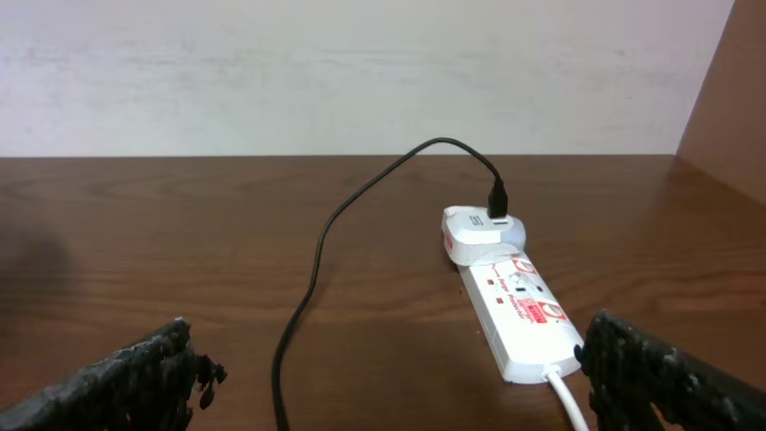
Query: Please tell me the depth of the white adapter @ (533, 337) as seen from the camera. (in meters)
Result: 0.281 meters
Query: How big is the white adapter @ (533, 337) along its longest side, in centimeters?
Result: 15.2 centimeters
